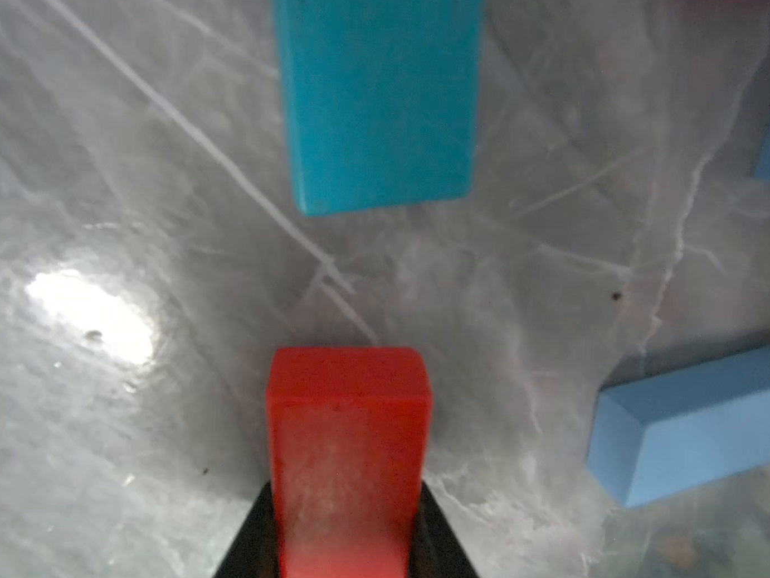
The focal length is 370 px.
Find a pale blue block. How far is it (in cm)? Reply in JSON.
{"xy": [688, 427], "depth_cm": 9.7}
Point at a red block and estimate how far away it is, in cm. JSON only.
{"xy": [346, 399], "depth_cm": 6.6}
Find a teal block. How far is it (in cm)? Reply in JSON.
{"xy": [376, 13], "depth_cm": 5.1}
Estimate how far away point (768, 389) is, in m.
0.10
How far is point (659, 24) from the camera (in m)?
0.07
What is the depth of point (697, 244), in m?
0.10
